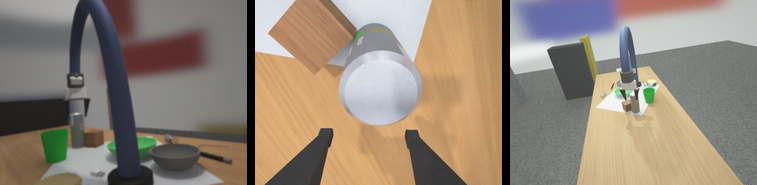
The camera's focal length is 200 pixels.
(1) what depth is the block at column 313, row 29 at
Solution: Depth: 17.9 cm.
(2) Find the distance between the can at column 379, row 78 and the block at column 313, row 29.
Solution: I get 9.8 cm.
(3) please estimate depth for the can at column 379, row 78
Solution: 11.8 cm, roughly.
(4) please estimate depth for pixel column 443, row 39
Solution: 24.5 cm from the camera.
(5) what depth is pixel column 322, row 182 at
Solution: I'd estimate 34.3 cm.
(6) Pixel column 300, row 40 or pixel column 455, row 158: which one is farther away from the camera?
Solution: pixel column 455, row 158
